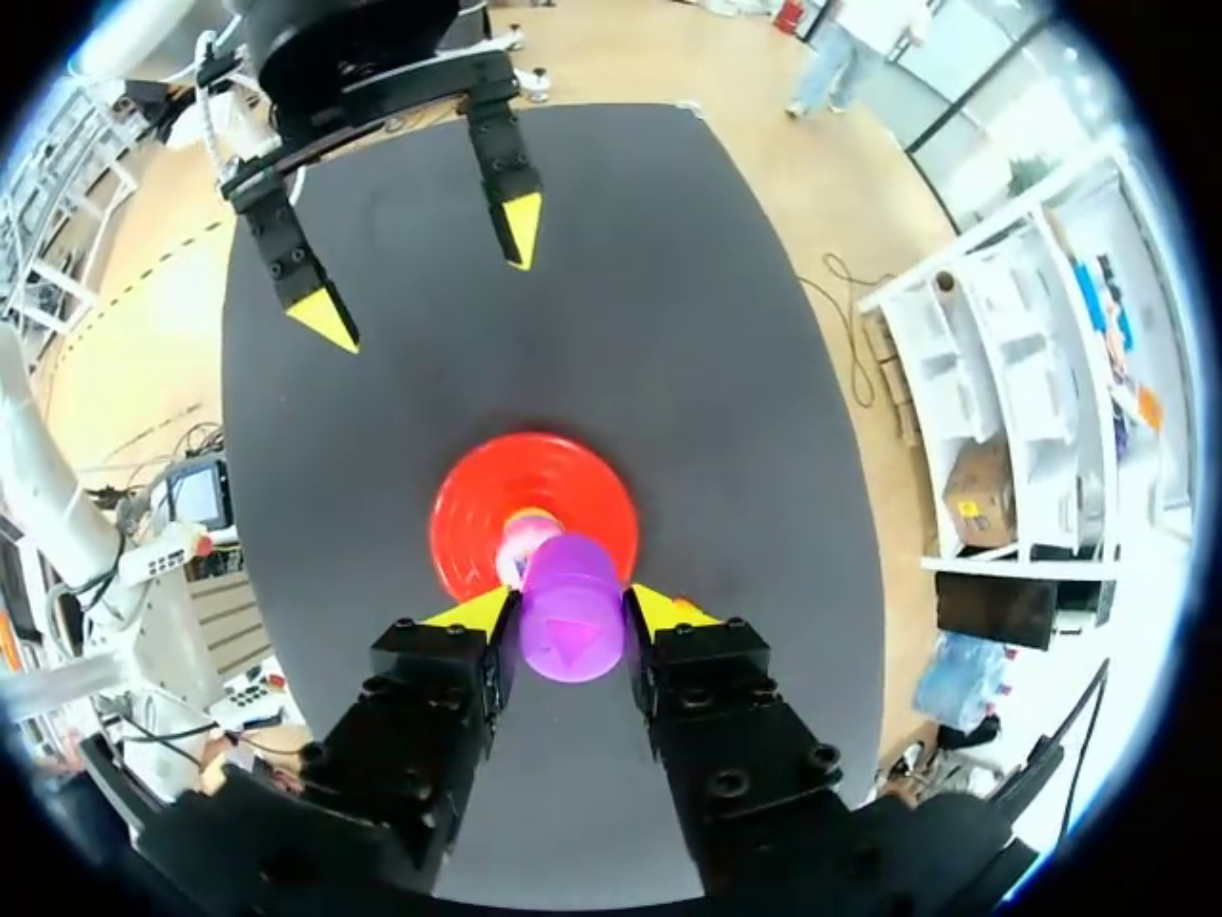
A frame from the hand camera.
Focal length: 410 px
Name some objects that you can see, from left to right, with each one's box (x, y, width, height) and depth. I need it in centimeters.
- red plate: [430, 434, 208, 168]; 31.6 cm
- cardboard box: [861, 309, 36, 54]; 123.3 cm
- cardboard box: [880, 359, 33, 46]; 119.9 cm
- cardboard box: [895, 401, 27, 46]; 117.9 cm

